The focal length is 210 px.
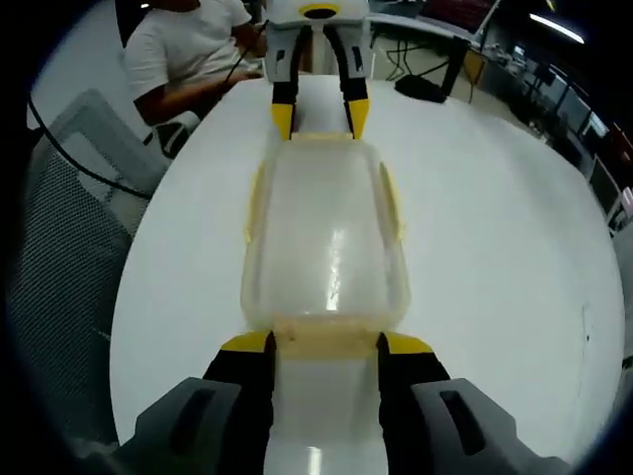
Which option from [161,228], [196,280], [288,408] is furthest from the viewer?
[161,228]

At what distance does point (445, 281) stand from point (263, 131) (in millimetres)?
241

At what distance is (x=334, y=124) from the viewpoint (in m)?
0.229

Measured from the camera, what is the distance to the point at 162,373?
0.105m

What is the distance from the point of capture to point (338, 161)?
0.642 feet

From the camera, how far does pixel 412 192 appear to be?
0.583 ft

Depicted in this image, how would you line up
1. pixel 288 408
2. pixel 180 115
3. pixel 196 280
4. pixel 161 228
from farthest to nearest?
1. pixel 180 115
2. pixel 161 228
3. pixel 196 280
4. pixel 288 408

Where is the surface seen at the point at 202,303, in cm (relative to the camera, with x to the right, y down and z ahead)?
(-8.2, 4.7, 13.3)

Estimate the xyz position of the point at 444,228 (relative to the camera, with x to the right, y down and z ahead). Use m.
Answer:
(0.108, -0.008, 0.159)

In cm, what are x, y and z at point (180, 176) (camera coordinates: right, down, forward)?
(-15.2, -6.8, 19.7)

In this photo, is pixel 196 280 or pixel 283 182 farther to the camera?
pixel 283 182

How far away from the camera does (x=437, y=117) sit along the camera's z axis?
0.837ft

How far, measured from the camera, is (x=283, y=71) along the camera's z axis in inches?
5.86

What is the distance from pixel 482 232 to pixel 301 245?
0.166 meters

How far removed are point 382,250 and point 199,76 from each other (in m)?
0.718

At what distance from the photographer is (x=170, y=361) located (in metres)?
0.111

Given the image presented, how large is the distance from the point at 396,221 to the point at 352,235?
0.117 ft

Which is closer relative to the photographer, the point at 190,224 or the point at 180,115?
the point at 190,224

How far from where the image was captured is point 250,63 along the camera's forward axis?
58.3cm

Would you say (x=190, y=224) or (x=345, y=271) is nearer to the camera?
(x=345, y=271)

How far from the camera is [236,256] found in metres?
0.151

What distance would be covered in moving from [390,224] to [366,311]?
7.1cm

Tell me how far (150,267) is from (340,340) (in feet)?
0.552
